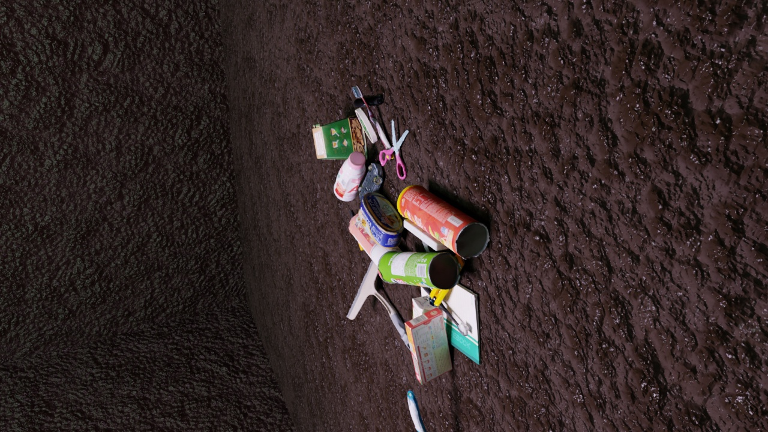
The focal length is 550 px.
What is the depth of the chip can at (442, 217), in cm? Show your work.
Opposite edges: (399, 195), (485, 248)
Actual size across the view ≈ 18.8 cm
Apparent size = sqrt((485 - 399)^2 + (248 - 195)^2) = 101 px
Distance from the camera = focal length * actual size / apparent size = 550 * 18.8 / 101 = 102.4 cm
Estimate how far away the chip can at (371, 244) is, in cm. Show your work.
Opposite edges: (352, 217), (385, 254)
Actual size across the view ≈ 11.9 cm
Apparent size = sqrt((385 - 352)^2 + (254 - 217)^2) = 50 px
Distance from the camera = focal length * actual size / apparent size = 550 * 11.9 / 50 = 130.9 cm
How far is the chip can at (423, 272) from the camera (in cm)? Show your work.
Opposite edges: (378, 269), (459, 270)
Actual size across the view ≈ 16.2 cm
Apparent size = sqrt((459 - 378)^2 + (270 - 269)^2) = 81 px
Distance from the camera = focal length * actual size / apparent size = 550 * 16.2 / 81 = 110.0 cm
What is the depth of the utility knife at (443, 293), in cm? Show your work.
Opposite edges: (460, 256), (431, 304)
Actual size across the view ≈ 10.8 cm
Apparent size = sqrt((460 - 431)^2 + (304 - 256)^2) = 56 px
Distance from the camera = focal length * actual size / apparent size = 550 * 10.8 / 56 = 106.1 cm
